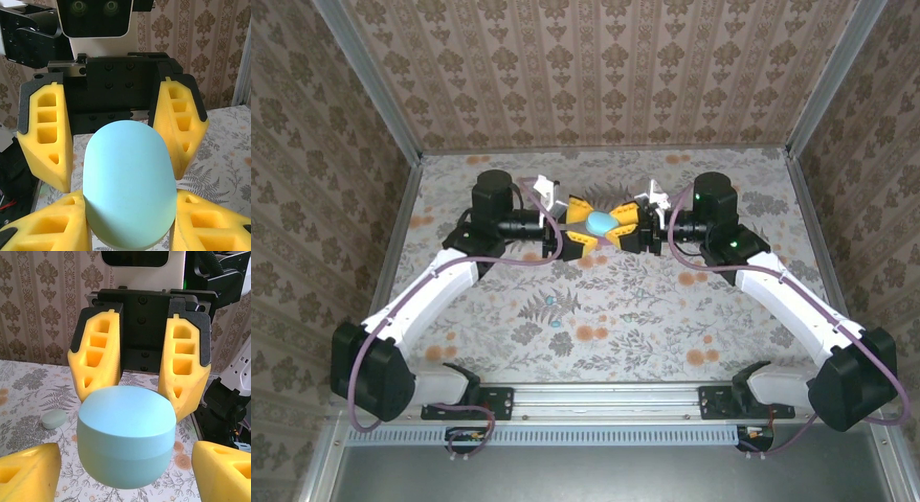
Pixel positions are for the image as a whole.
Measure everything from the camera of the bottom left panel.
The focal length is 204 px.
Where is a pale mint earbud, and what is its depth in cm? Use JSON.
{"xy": [53, 419], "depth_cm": 48.5}
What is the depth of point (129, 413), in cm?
7.5
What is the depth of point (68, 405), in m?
0.565
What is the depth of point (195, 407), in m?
0.112
